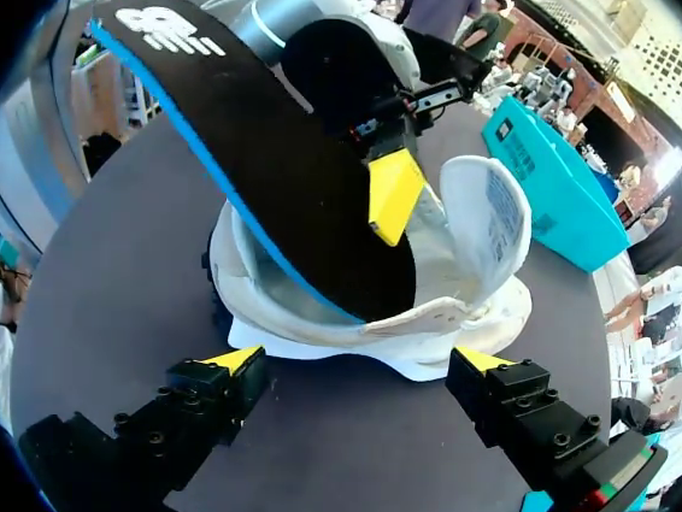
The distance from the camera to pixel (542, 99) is 266.6 centimeters.
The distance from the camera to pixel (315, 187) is 9.2 centimeters.
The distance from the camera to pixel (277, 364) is 18.3 centimeters.
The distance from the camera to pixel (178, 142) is 27.7 centimeters.
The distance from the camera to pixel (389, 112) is 13.8 centimeters.
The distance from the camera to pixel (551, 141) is 47.6 centimeters.
